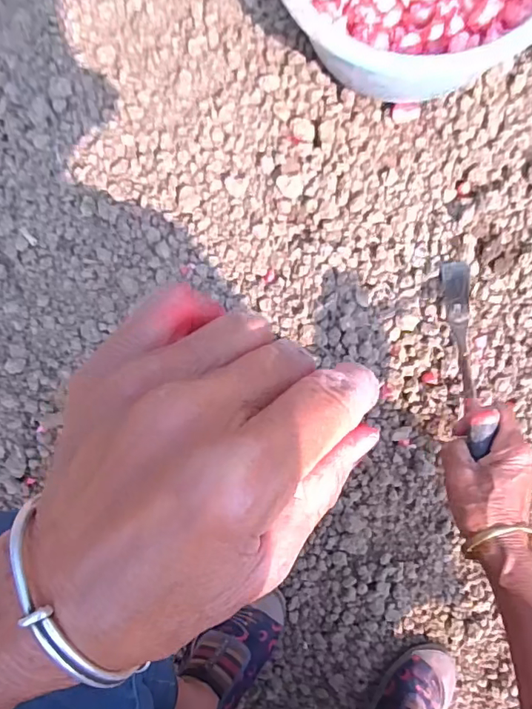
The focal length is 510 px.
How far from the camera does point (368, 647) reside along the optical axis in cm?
54.8

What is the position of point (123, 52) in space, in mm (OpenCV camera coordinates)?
(-181, -337, 777)

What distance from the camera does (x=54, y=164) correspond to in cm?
75.4

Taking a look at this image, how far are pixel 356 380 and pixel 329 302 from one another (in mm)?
526

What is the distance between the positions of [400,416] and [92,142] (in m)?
0.52

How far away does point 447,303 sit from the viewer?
2.160 ft

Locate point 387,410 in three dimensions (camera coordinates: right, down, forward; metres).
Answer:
(0.147, 0.084, 0.640)

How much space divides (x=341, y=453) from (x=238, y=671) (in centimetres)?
46.2

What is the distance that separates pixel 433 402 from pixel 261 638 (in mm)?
349

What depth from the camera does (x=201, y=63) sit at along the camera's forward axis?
2.527 feet

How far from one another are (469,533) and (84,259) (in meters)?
0.56

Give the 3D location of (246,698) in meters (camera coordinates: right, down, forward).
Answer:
(-0.022, 0.424, 0.530)

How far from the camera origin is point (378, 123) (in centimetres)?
74.8

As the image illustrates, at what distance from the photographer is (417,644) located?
0.55 m

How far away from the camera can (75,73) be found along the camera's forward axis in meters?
0.78

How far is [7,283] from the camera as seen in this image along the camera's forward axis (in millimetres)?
728

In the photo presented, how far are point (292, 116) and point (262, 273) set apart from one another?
0.613ft

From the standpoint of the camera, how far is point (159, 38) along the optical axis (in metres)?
0.78
